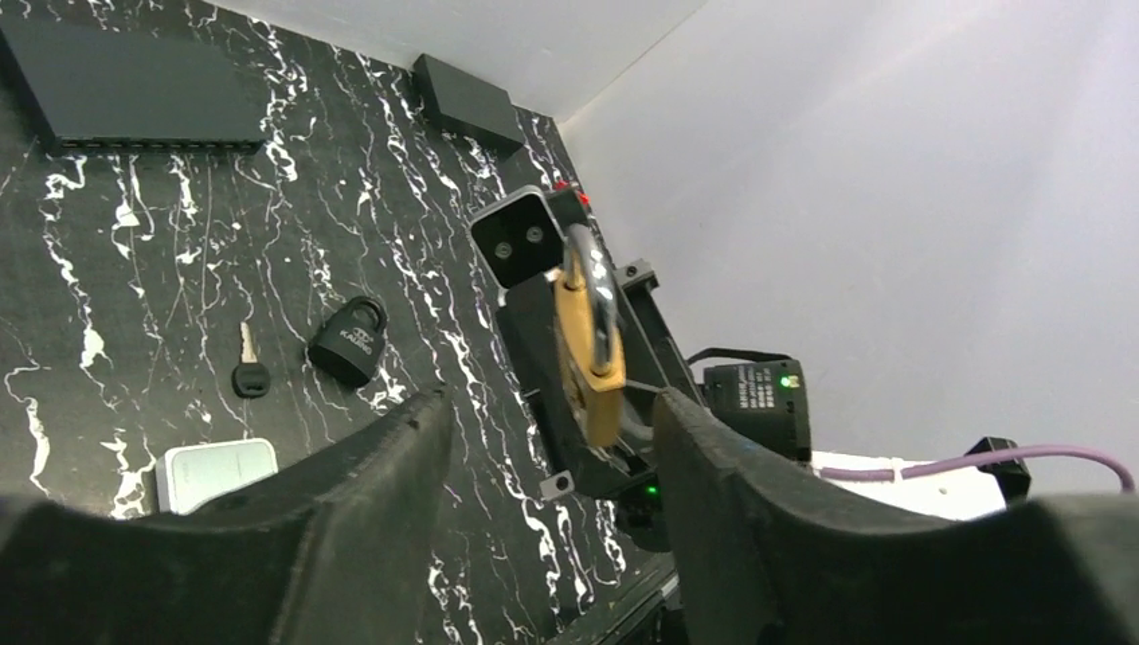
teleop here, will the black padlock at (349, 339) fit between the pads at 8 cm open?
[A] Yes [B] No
[A] Yes
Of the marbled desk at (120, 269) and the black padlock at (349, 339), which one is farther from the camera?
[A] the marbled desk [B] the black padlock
[B] the black padlock
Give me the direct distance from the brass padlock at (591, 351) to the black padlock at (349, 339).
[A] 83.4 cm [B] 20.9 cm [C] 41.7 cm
[C] 41.7 cm
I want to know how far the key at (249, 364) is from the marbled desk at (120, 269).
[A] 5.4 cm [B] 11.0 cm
[B] 11.0 cm
